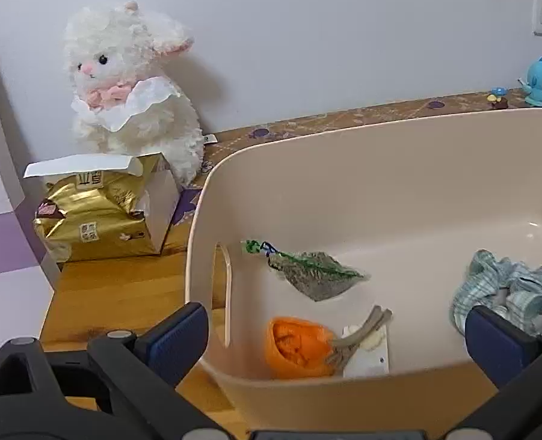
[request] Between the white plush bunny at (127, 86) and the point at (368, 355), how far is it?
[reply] Best guess: 36.9 cm.
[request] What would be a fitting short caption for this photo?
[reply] Gripper above a bin of odds and ends
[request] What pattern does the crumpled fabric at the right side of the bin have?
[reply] A checked pattern
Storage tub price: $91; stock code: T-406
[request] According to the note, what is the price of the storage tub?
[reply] The storage tub's price is $91.
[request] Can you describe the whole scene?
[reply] A large beige bin sits on a wooden surface, holding a few scattered items, including something bright orange and a bunched cloth. A fluffy white stuffed toy and a shiny gold package stand beside it near a pale wall. Dark gripper parts with blue pads show along the bottom edge.
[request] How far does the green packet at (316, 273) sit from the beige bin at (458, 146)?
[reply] approx 14.7 cm
